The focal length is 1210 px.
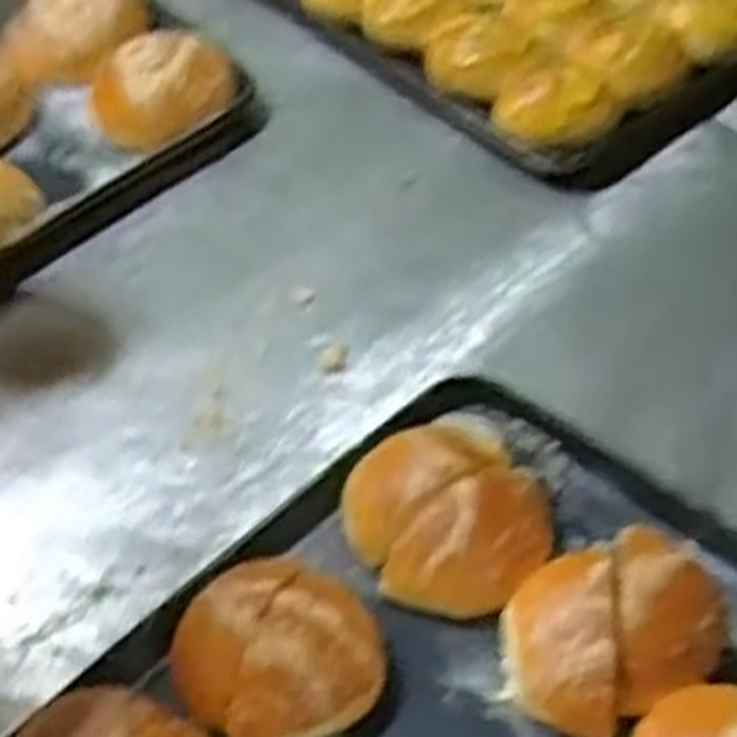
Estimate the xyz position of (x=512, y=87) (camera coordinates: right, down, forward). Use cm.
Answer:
(12.1, -23.6, 104.3)

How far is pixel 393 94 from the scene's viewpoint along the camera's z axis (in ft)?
3.620

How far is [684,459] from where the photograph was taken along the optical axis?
84.9 cm

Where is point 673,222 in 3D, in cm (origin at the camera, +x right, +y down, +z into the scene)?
(24.0, -11.4, 96.7)

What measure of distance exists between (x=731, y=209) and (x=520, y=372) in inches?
8.92

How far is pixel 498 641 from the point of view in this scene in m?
0.759

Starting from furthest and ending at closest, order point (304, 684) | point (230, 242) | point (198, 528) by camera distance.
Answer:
1. point (230, 242)
2. point (198, 528)
3. point (304, 684)

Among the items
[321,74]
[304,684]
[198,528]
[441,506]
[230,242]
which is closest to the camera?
[304,684]

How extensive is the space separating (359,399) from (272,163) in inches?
10.95

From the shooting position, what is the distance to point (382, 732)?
28.55 inches

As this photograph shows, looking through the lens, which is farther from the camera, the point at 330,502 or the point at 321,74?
the point at 321,74

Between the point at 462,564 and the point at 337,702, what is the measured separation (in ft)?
0.400

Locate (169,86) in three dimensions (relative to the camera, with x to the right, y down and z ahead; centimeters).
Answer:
(-16.9, -23.9, 105.0)

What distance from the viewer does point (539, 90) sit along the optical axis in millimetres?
1029

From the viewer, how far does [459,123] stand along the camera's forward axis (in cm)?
105.8

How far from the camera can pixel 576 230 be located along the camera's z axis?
97.8 cm

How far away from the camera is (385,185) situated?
103.9 cm

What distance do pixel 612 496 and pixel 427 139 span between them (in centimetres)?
39.2

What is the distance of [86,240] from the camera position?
1.026 m

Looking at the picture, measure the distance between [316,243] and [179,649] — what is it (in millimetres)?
395

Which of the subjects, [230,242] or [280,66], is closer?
[230,242]

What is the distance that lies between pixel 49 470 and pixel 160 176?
30.1 cm

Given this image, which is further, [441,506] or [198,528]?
[198,528]
